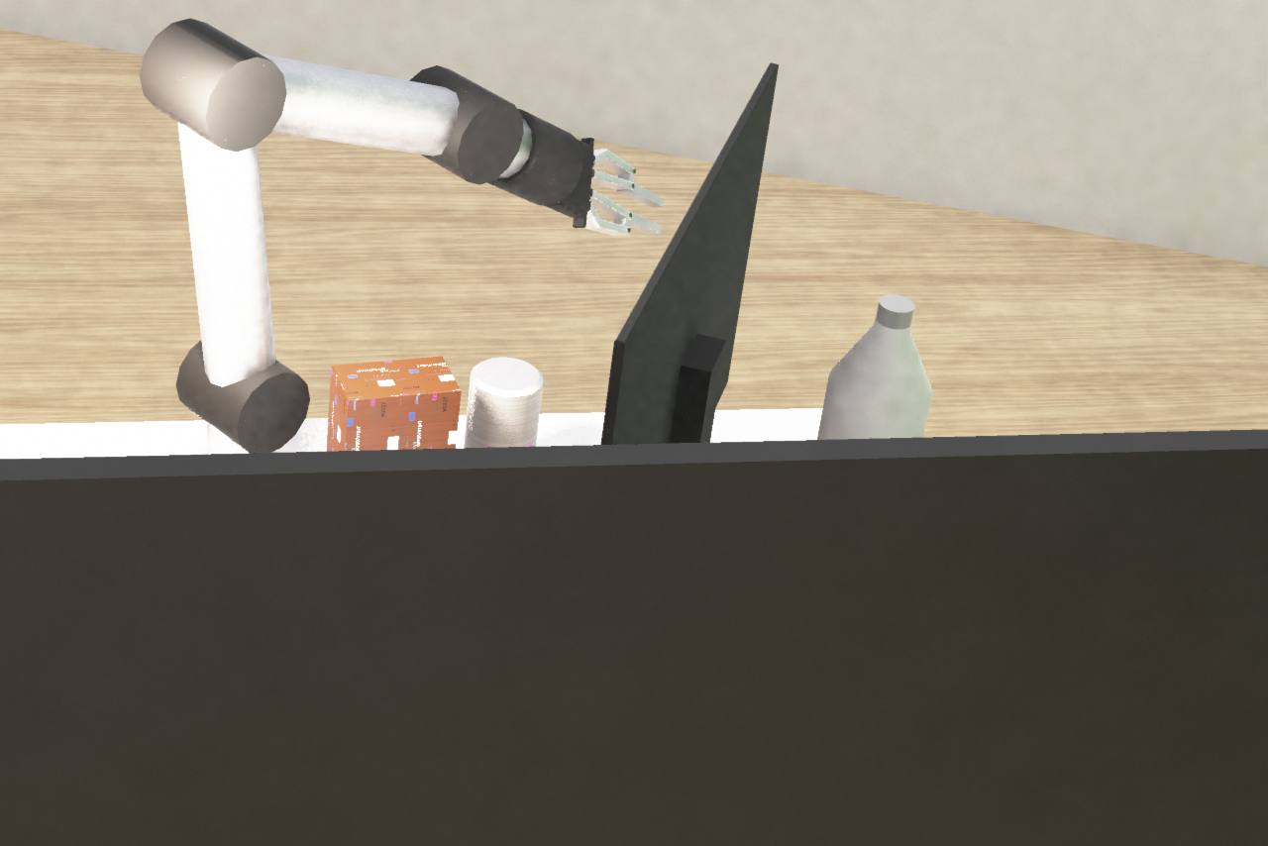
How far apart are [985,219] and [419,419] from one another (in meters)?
2.76

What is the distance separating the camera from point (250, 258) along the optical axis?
6.538ft

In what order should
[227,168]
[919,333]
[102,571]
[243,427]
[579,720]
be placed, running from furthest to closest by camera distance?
1. [919,333]
2. [243,427]
3. [227,168]
4. [579,720]
5. [102,571]

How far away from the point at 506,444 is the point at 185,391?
0.29 m

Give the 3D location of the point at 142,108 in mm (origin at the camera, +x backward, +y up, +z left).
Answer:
(-4655, 600, 939)

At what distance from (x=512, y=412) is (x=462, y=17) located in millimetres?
2631

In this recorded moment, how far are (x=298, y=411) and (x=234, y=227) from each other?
203 mm

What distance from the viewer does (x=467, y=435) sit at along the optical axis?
7.285 ft

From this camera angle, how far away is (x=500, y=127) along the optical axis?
2.13 m

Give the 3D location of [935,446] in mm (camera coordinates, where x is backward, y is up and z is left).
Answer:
(-1363, -13, -169)

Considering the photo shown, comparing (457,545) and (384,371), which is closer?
(457,545)

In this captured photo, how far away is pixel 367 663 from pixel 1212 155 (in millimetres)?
3494

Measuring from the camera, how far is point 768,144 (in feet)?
15.45

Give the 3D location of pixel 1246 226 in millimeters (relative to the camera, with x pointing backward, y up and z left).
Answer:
(-4614, 372, -1159)

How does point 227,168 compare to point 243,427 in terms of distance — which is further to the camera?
point 243,427

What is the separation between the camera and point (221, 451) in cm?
210.4

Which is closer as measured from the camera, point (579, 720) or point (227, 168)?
point (579, 720)

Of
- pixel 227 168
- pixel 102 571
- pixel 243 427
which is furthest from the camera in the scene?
pixel 243 427

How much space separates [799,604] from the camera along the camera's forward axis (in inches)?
54.73

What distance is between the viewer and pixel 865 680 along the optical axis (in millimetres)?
1433

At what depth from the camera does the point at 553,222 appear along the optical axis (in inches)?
175.49

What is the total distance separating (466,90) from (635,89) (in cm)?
260.2

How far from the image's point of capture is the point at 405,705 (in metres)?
1.37
